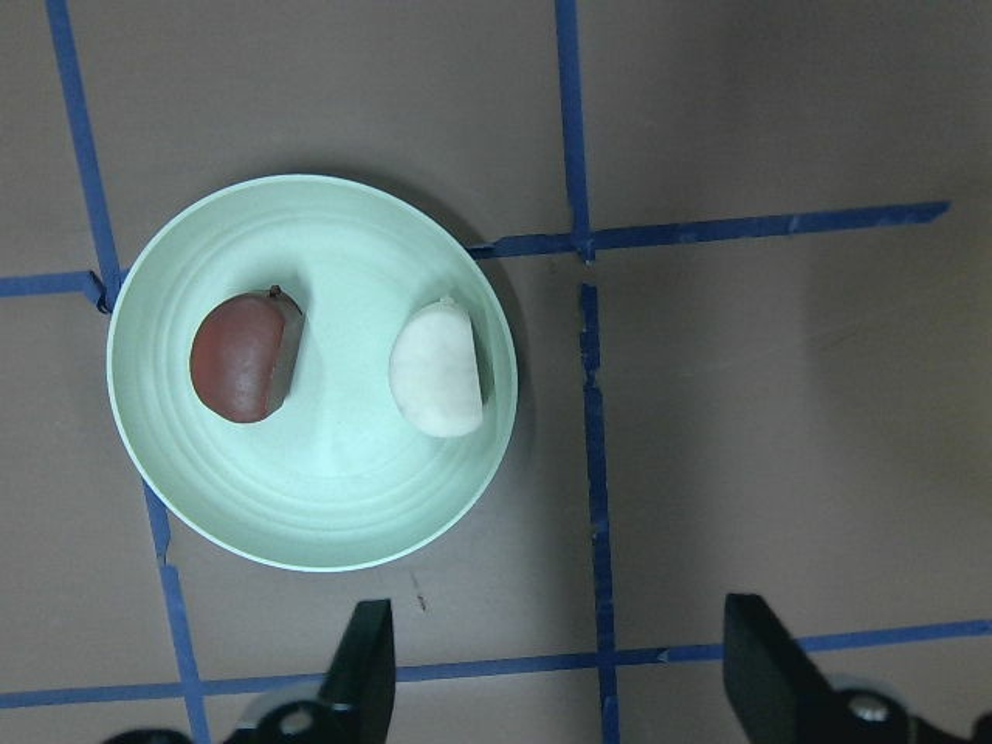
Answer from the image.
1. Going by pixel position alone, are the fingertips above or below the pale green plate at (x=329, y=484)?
below
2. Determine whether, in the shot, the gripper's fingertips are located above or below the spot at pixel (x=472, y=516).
below
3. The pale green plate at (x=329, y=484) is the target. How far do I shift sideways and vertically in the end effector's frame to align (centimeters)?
left: 10.6 centimeters / down: 2.6 centimeters
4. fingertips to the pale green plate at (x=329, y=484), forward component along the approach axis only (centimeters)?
22.2 centimeters
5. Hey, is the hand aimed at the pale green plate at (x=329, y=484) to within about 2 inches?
no
